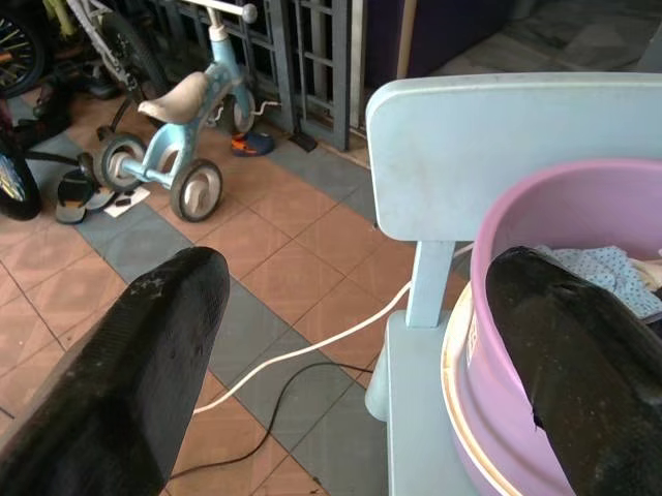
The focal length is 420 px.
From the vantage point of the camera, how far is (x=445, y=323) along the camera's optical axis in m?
0.614

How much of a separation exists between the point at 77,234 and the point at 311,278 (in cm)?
65.2

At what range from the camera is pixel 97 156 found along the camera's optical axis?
3.610 ft

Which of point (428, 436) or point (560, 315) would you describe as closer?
point (560, 315)

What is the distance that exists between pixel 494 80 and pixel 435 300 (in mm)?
293

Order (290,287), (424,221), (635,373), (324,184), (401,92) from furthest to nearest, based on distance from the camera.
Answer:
(324,184) → (290,287) → (424,221) → (401,92) → (635,373)

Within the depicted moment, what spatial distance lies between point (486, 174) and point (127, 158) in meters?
1.030

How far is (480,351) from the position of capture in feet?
1.105

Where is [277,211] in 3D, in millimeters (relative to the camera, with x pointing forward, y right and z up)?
(1151, -160, 105)

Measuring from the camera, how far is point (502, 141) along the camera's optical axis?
41.0 centimetres

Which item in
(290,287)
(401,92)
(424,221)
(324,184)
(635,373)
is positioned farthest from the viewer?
(324,184)

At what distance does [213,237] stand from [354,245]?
372 millimetres

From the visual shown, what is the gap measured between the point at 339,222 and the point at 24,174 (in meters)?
0.869

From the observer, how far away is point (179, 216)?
106.8 centimetres

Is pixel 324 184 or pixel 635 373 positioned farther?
pixel 324 184

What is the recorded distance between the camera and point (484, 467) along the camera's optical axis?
0.322 m

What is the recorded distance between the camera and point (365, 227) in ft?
3.652

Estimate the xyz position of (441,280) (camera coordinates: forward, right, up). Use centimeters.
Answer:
(54.4, 13.8, -4.1)

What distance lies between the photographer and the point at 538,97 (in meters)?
0.385

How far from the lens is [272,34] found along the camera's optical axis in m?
1.148

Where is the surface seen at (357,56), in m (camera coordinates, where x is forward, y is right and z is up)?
(1.199, 0.063, 0.561)

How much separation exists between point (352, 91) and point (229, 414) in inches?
38.25

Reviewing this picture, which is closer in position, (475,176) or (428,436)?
(475,176)
